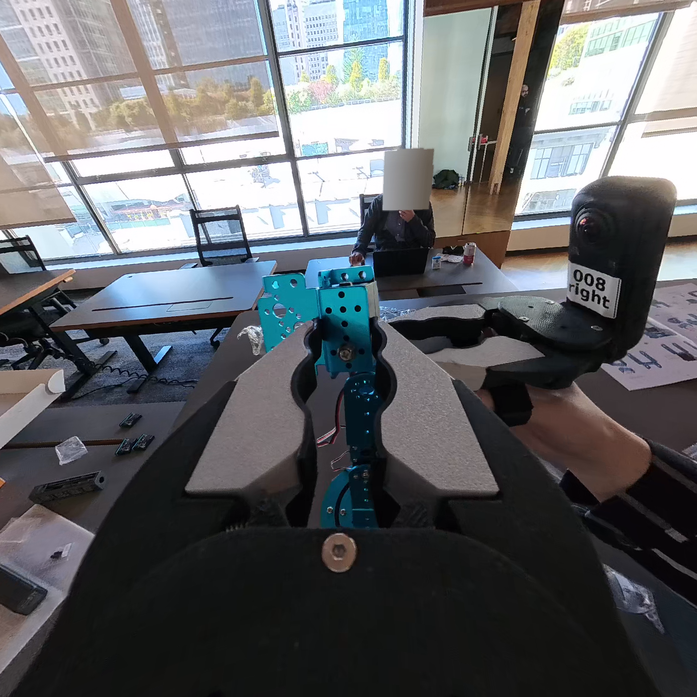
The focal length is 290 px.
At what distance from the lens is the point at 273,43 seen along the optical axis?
2.576 metres

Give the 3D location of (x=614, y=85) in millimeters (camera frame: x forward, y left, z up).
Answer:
(2747, -2494, 2467)

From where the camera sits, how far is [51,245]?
146.61 inches

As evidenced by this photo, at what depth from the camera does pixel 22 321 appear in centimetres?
202.4

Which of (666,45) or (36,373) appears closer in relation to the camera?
(36,373)

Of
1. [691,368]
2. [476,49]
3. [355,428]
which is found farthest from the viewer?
[476,49]

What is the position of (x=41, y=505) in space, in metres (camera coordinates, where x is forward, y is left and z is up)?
(0.797, 0.837, -0.428)

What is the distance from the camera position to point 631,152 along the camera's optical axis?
10.040ft

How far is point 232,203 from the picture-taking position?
341.9 cm

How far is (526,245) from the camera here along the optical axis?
11.046 ft

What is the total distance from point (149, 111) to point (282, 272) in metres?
1.960

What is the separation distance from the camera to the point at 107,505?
78.4 centimetres

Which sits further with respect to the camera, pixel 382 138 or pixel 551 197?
pixel 551 197

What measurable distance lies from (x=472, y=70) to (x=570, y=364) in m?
3.092

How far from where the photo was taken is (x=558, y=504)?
61mm

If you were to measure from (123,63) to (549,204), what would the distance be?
14.940ft

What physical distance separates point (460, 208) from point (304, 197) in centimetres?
172.5

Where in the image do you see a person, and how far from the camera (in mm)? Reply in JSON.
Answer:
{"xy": [396, 230], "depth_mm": 2223}
